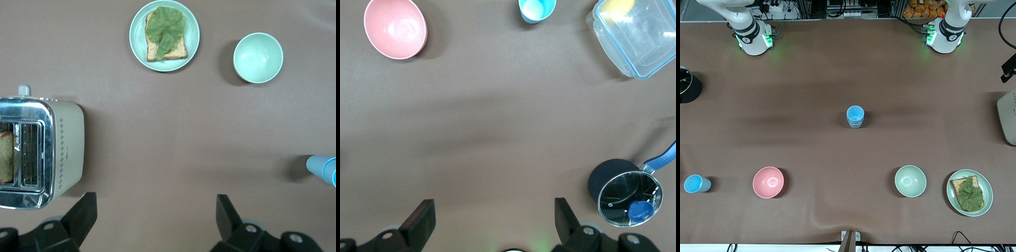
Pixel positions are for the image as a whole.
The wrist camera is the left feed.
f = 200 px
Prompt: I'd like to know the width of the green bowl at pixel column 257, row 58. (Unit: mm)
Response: around 133 millimetres

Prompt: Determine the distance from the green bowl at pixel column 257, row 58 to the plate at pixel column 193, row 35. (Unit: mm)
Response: around 198 millimetres

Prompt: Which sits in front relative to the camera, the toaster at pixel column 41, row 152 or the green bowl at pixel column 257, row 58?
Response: the toaster

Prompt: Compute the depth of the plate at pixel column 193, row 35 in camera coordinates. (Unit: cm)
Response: around 58.5 centimetres

